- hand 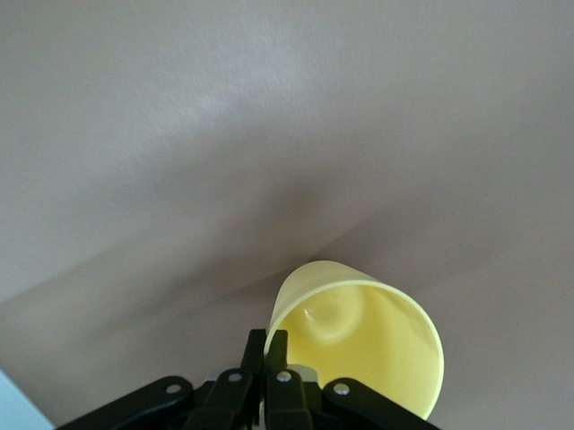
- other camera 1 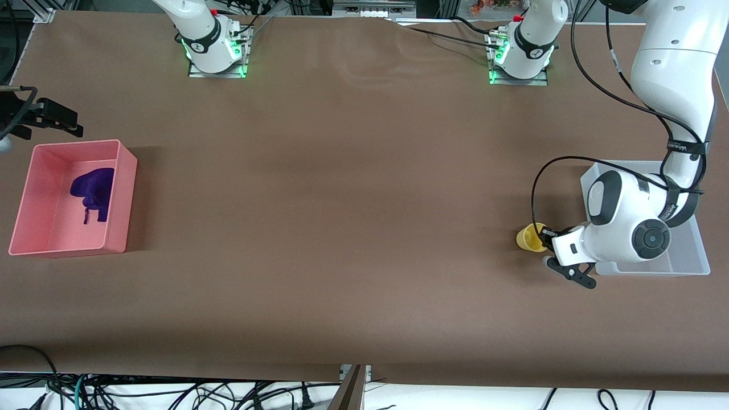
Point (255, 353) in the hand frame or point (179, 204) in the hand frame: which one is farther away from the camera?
point (179, 204) in the hand frame
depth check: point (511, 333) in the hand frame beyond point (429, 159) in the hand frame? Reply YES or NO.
YES
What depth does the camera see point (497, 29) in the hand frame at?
around 20.3 cm
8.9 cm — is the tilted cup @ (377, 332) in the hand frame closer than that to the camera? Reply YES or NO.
NO
